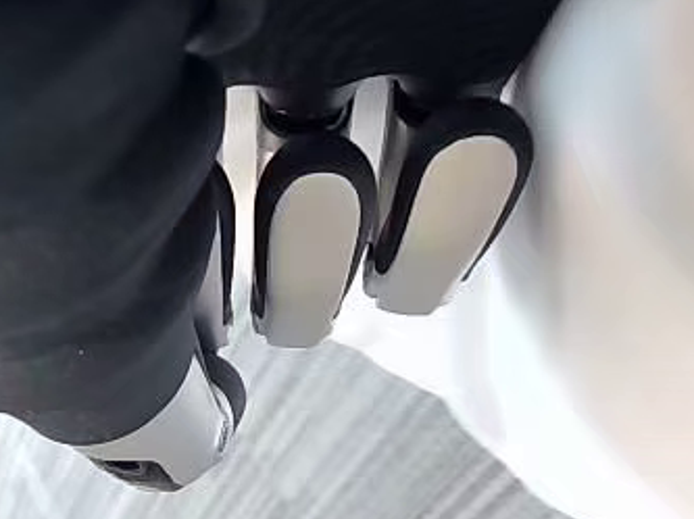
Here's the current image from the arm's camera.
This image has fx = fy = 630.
The picture puts the spot at column 553, row 361 at a depth of 0.115 m.
Going straight from the spot at column 551, row 192 to the spot at column 453, row 115 covers 0.023 m.
Out of the spot at column 94, row 272 and the spot at column 551, row 192, closest to the camera is the spot at column 94, row 272.
The spot at column 453, row 115 lies at roughly 0.085 m from the camera.
Taking depth into account, the spot at column 628, row 509 and the spot at column 676, row 242 are 0.060 m apart.
